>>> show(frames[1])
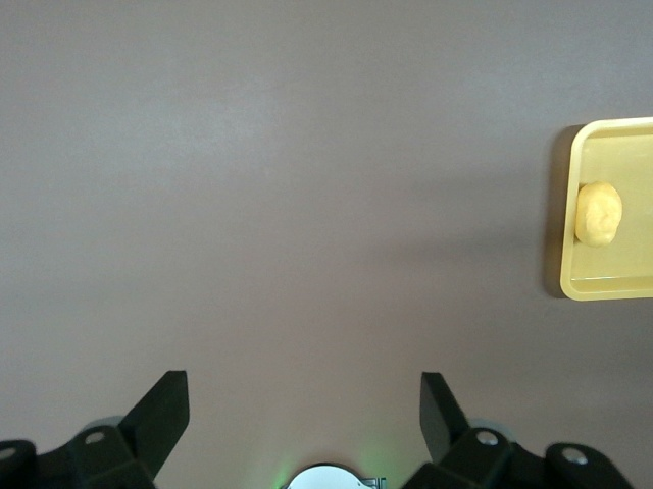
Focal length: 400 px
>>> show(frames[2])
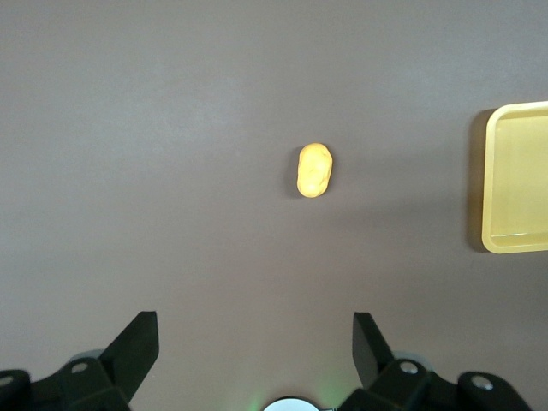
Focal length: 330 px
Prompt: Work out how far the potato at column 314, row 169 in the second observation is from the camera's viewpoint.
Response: Approx. 0.550 meters

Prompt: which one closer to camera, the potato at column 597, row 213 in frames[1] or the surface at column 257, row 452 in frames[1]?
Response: The potato at column 597, row 213 in frames[1]

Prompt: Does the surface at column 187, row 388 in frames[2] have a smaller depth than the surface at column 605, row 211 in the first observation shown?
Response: No

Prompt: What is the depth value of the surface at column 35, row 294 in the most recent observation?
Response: Approx. 0.681 meters

